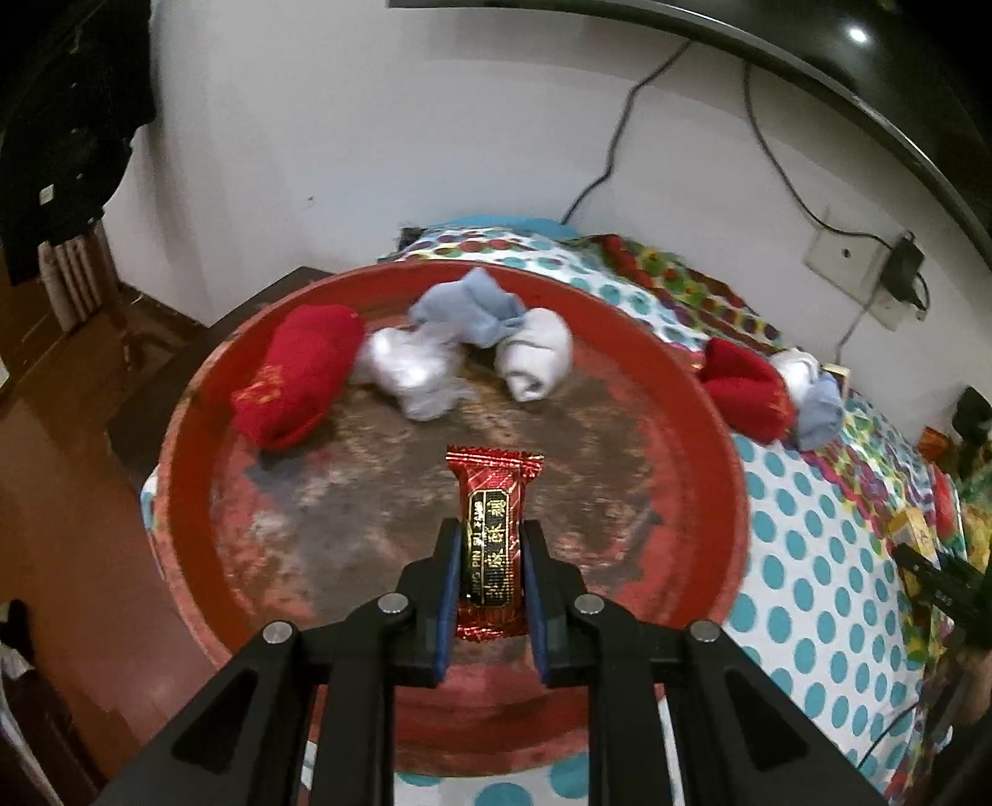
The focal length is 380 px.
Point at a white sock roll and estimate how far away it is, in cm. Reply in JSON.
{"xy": [535, 359], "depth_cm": 22.8}
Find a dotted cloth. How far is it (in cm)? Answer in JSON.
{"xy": [805, 557], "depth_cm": 18.6}
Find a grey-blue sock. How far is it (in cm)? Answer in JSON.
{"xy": [472, 307], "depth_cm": 21.5}
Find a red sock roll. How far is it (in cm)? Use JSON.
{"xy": [292, 386], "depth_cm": 17.4}
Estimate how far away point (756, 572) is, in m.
0.179
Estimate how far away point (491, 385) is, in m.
0.251
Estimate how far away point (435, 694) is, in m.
0.129
